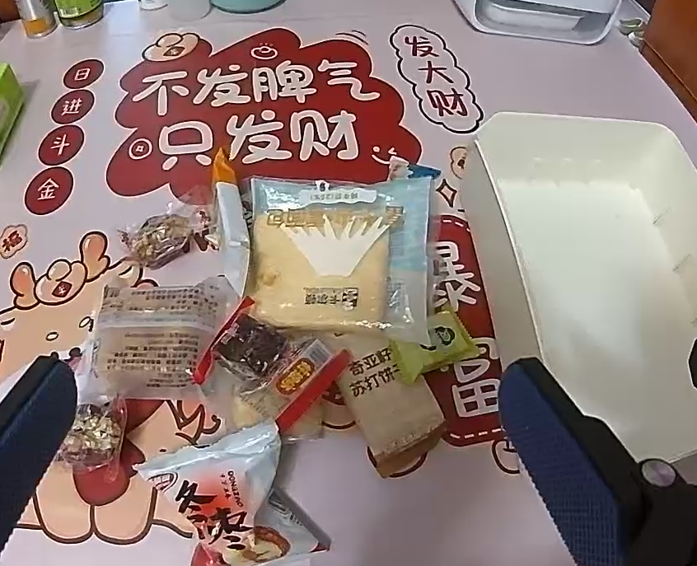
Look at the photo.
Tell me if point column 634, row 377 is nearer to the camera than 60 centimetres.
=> yes
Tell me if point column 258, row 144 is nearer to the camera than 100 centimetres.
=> yes
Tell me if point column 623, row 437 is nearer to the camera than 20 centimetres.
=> no
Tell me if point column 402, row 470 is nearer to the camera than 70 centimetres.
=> yes
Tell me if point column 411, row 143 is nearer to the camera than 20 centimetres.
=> no
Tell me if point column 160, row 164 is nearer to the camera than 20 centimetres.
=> no
